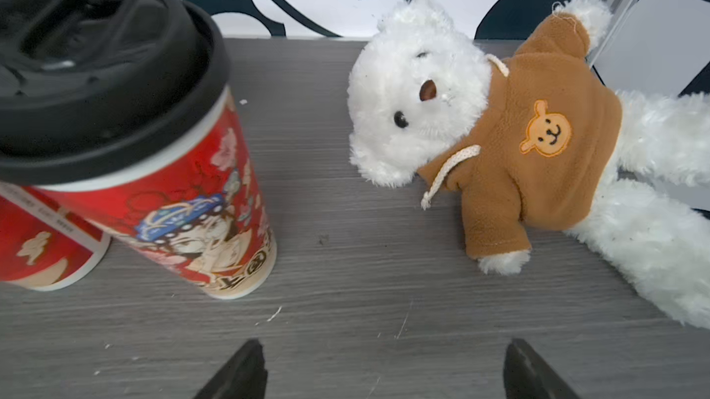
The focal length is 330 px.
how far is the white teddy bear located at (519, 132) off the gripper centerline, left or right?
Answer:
9.1 centimeters to the right
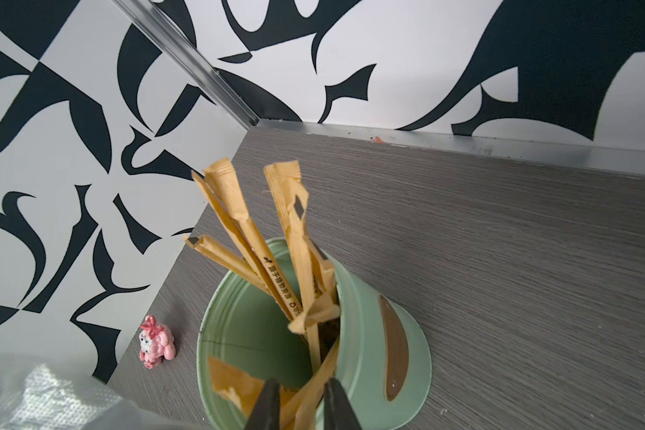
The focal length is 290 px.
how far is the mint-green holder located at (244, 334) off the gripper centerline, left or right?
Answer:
4.6 centimeters to the left
